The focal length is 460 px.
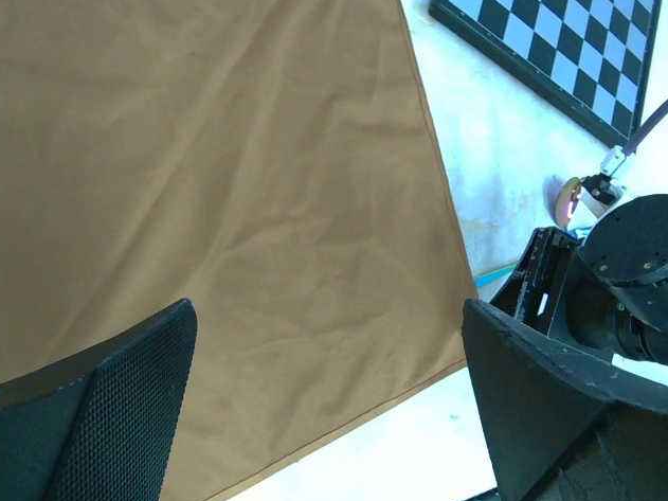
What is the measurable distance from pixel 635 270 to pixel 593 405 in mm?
190

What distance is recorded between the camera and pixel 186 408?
0.32m

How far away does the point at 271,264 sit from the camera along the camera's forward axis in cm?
35.0

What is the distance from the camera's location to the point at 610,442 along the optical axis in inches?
2.79

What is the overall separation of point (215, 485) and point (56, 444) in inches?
11.28

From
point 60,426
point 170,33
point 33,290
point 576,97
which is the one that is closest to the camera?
point 60,426

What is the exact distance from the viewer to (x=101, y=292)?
296mm

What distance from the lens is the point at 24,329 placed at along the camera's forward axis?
27.6 centimetres

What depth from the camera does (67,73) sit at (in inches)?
11.59

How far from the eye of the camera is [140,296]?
307 mm

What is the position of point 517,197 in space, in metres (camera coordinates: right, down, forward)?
(0.190, -0.055, 0.476)

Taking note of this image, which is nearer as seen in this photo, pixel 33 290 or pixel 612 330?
pixel 33 290

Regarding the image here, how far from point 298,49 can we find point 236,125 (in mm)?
86

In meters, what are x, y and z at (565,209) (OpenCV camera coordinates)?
(0.250, -0.045, 0.494)

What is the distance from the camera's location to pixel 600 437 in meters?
0.07

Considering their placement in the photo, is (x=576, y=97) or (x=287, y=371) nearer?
(x=287, y=371)

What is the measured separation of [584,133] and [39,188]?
54.8 centimetres

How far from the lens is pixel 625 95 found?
1.766 feet

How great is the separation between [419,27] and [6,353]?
1.380 feet

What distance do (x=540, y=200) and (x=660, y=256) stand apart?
28.0cm

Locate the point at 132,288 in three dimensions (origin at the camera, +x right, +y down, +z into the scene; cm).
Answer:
(-13.5, 2.6, 30.5)

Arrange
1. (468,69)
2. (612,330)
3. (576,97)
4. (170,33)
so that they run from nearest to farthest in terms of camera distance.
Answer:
(612,330), (170,33), (468,69), (576,97)
